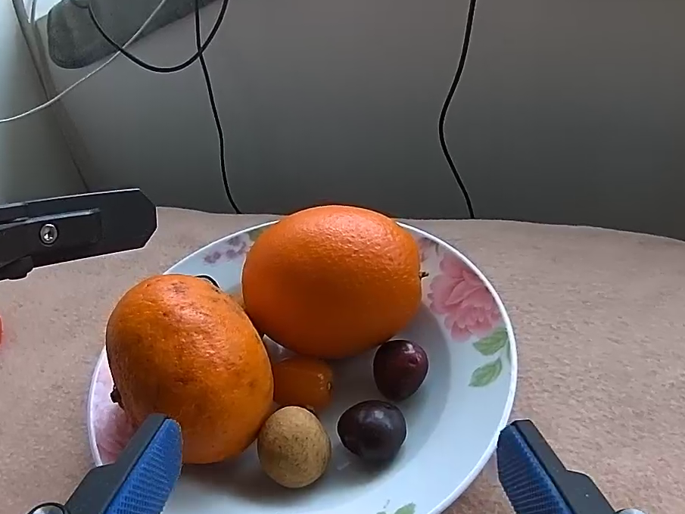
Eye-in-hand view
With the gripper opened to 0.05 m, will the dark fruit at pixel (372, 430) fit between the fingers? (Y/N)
Y
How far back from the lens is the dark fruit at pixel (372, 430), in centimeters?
Estimated at 16.0 cm.
